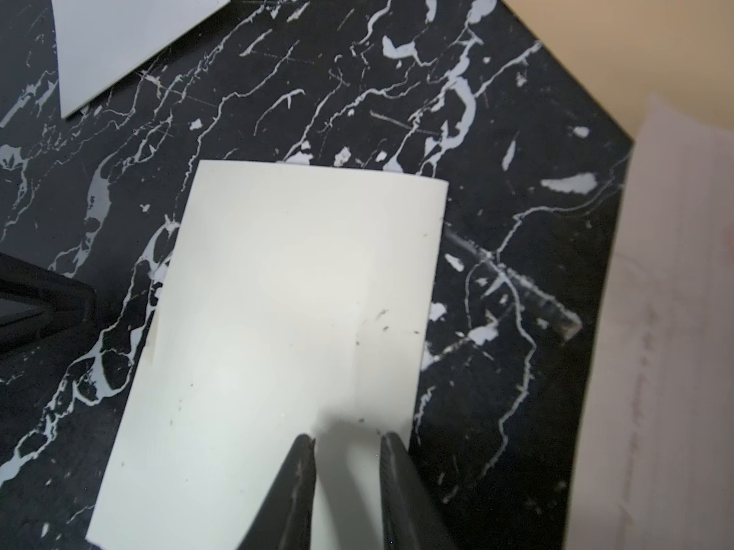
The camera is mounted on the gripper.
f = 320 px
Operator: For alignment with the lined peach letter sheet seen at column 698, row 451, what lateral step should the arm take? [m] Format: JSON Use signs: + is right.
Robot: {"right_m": 0.087}
